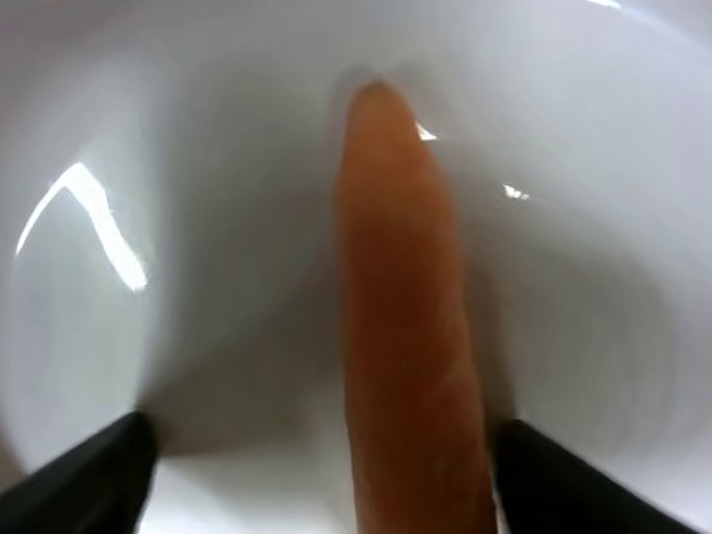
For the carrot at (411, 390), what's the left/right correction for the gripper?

1.4 centimeters right

